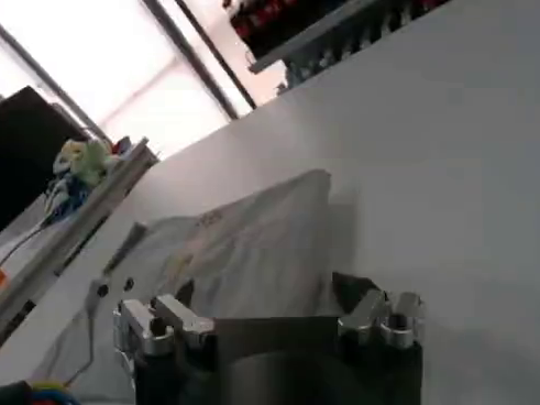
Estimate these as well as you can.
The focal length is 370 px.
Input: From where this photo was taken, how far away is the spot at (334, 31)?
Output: 1409 millimeters, roughly.
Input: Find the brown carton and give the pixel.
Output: This photo doesn't show any brown carton.
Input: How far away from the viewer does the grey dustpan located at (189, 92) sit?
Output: I don't see a grey dustpan.
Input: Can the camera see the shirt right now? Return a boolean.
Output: true
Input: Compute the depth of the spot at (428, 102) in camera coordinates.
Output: About 323 millimeters.
